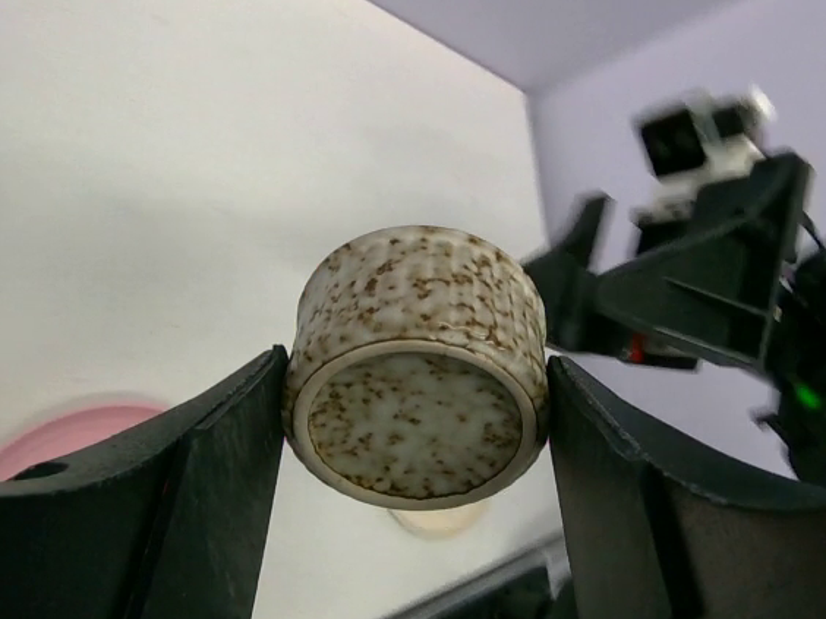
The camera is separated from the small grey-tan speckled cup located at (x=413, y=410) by 5.3 inches.
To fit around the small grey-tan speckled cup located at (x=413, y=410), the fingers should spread 2.3 inches.
